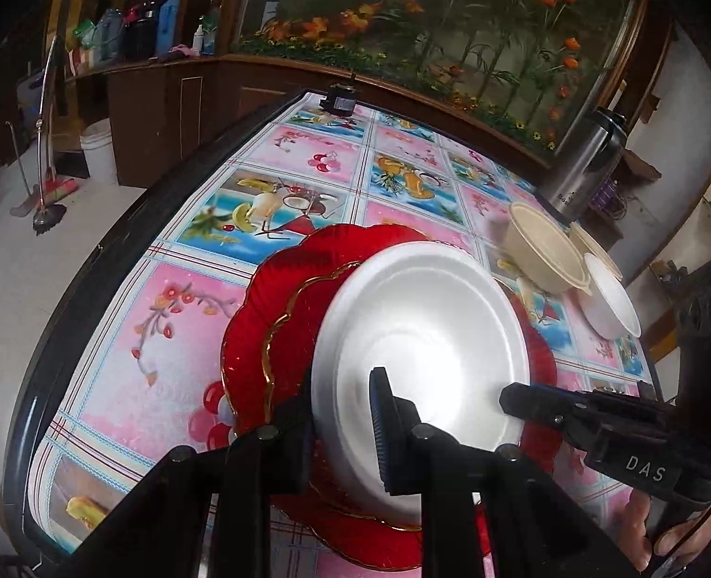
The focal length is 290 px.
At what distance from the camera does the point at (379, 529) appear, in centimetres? The camera is 8.8 centimetres from the point at (379, 529).
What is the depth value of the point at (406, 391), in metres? Looks like 0.144 metres.
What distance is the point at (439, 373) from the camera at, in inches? 6.1 inches from the camera.
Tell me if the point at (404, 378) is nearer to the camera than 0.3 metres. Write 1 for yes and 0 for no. 1
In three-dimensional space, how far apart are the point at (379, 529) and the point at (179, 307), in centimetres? Around 16.9 centimetres, point to point.
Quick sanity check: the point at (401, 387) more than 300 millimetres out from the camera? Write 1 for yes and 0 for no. 0
